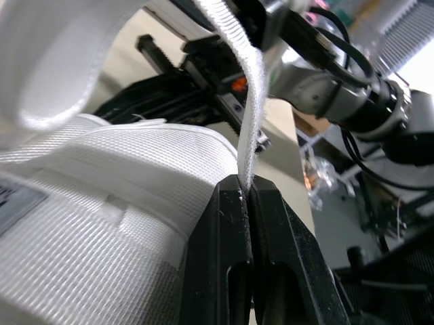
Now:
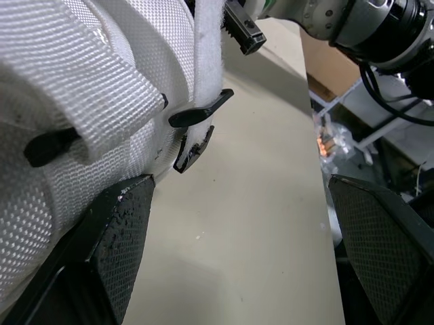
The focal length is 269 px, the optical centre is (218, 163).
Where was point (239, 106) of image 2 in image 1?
hidden
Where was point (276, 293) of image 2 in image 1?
out of view
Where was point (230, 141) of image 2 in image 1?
hidden
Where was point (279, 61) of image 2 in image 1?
[273, 130]
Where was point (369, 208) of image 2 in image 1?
on the gripper
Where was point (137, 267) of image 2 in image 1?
out of view
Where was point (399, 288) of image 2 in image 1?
on the gripper
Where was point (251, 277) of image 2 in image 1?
out of view
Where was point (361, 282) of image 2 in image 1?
on the gripper
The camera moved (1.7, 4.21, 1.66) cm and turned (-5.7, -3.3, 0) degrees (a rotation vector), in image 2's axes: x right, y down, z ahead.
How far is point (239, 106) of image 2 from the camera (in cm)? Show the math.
In image 1: hidden, so can't triangulate
Depth by eye ≈ 21.2 cm
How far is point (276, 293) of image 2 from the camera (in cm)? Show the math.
In image 1: out of view, so can't triangulate
Depth by eye ≈ 14.0 cm
